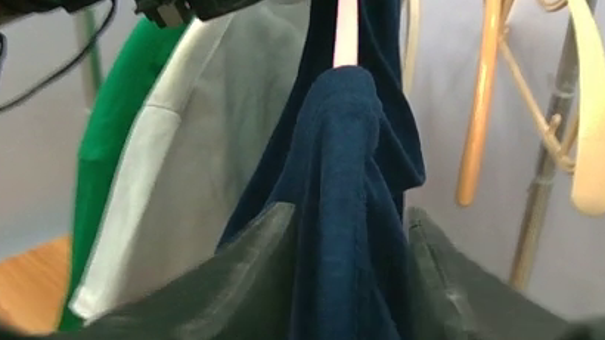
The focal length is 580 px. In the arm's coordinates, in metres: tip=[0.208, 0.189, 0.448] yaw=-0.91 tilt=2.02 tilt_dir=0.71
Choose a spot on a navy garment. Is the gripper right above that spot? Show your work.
Navy garment: at (341, 158)
Going straight down, the gripper lands at: (350, 219)
Error right in the image ~ -0.004 m
Error up in the image ~ 0.002 m
Image right, in the arm's axes = (cos(yaw), sin(yaw)) = (cos(-0.91), sin(-0.91)) = (0.614, -0.790)
Image up, in the arm's axes = (-sin(yaw), cos(yaw)) = (0.790, 0.614)
Move = error right * image right + error up * image up = -0.004 * (0.614, -0.790) + 0.002 * (0.790, 0.614) = (-0.001, 0.004) m
Target = tip + move = (0.208, 0.189) + (-0.001, 0.004) = (0.207, 0.193) m
Distance to move = sqrt((-0.001)**2 + 0.004**2) = 0.004 m
Lined up (within 0.02 m)? 0.004 < 0.02, so yes
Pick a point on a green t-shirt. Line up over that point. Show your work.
Green t-shirt: at (145, 55)
Going straight down, the gripper lands at: (350, 219)
Error right in the image ~ -0.141 m
Error up in the image ~ 0.241 m
Image right, in the arm's axes = (cos(yaw), sin(yaw)) = (cos(-0.91), sin(-0.91)) = (0.614, -0.790)
Image up, in the arm's axes = (-sin(yaw), cos(yaw)) = (0.790, 0.614)
Move = error right * image right + error up * image up = -0.141 * (0.614, -0.790) + 0.241 * (0.790, 0.614) = (0.104, 0.259) m
Target = tip + move = (0.208, 0.189) + (0.104, 0.259) = (0.312, 0.448) m
Distance to move = sqrt(0.104**2 + 0.259**2) = 0.279 m
Lined up already (within 0.02 m)? 0.279 >= 0.02, so no
